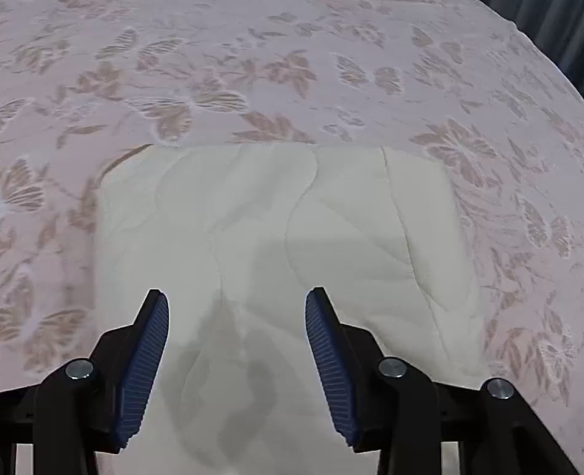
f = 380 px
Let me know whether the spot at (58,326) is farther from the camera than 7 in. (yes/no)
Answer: Yes.
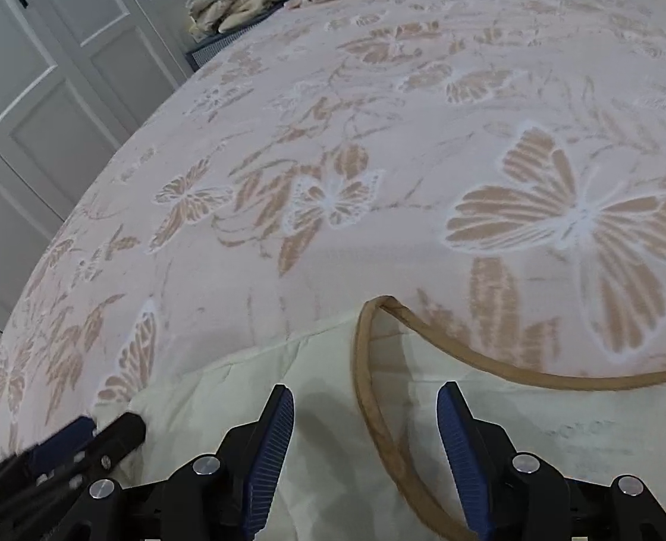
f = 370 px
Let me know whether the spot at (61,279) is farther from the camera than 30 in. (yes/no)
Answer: No.
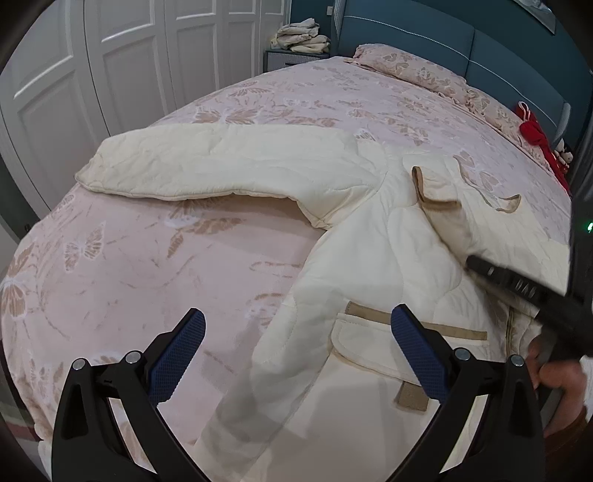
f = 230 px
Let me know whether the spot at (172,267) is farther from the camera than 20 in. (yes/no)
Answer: No.
